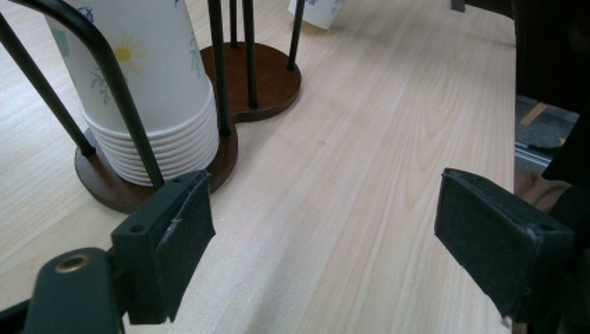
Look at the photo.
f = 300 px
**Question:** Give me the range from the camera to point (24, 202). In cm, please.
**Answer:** about 18.5 centimeters

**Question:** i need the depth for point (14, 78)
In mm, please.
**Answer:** about 253 millimeters

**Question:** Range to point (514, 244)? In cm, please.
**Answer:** about 6.5 centimeters

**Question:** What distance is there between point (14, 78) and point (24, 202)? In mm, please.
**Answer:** about 137 millimeters

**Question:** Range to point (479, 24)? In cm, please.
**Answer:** about 42.0 centimeters

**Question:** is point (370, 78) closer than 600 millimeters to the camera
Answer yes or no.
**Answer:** yes

